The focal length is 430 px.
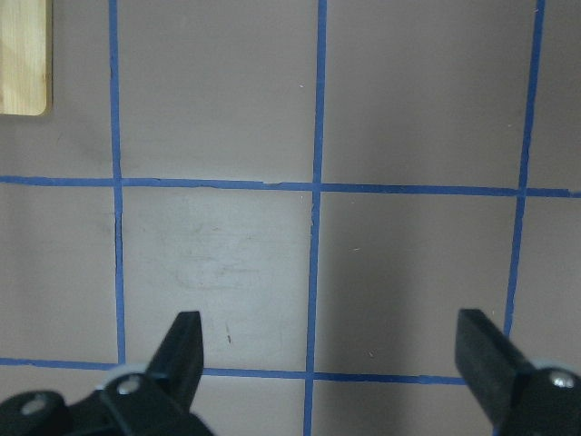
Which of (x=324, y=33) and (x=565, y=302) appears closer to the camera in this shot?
(x=324, y=33)

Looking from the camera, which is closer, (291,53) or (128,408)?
(128,408)

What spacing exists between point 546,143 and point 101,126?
0.523 meters

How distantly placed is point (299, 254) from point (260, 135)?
15.0cm

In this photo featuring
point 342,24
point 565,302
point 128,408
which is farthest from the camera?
point 565,302

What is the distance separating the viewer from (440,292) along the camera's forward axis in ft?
1.700

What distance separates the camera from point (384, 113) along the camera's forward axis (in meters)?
0.493

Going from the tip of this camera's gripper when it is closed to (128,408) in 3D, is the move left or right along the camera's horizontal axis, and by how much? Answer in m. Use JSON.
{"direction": "left", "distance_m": 0.048}

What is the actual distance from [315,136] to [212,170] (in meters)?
0.128

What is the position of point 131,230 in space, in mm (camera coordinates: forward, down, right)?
(520, 17, -204)

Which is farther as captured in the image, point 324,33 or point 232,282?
point 232,282

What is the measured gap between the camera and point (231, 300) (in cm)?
52.8

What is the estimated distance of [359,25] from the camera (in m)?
0.481

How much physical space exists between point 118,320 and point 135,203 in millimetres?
151

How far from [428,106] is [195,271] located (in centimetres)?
34.0

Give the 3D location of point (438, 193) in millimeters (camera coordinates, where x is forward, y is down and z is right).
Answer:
(502, -27, 167)

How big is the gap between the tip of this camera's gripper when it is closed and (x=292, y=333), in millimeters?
388

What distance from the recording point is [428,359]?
1.738ft

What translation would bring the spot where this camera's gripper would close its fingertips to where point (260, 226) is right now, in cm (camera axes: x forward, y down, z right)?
(35.6, -2.6, -5.7)

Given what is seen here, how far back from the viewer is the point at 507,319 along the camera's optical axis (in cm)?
52.0

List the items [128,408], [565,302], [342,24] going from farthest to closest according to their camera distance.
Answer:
[565,302], [342,24], [128,408]

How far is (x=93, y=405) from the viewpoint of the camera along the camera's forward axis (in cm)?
9.7

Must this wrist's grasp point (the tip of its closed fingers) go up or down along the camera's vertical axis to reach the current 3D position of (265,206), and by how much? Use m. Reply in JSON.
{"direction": "up", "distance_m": 0.050}

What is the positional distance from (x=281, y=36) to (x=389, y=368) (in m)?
0.421

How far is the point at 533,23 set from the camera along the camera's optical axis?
47.4 cm

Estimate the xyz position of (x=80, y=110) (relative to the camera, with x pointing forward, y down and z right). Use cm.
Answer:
(50.3, -12.6, -25.8)

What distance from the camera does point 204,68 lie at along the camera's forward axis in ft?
1.616
